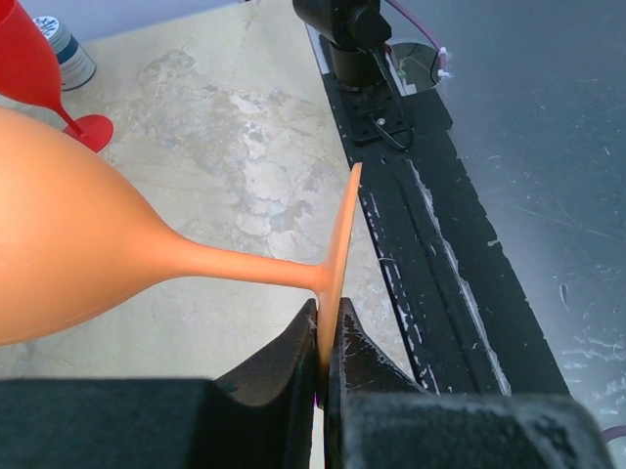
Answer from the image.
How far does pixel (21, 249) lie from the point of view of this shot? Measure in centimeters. 11.5
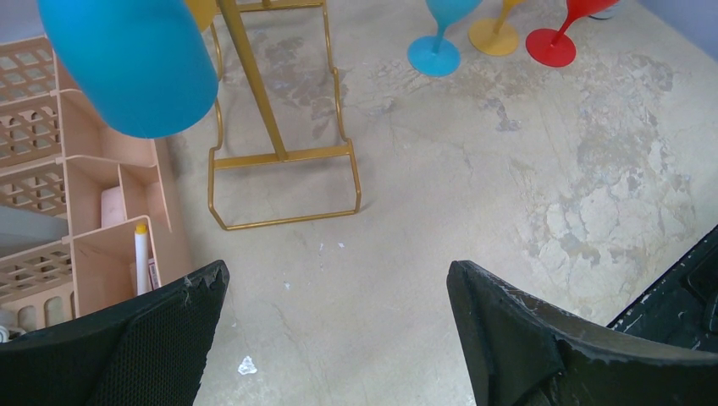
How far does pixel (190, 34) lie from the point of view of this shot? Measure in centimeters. 22.1
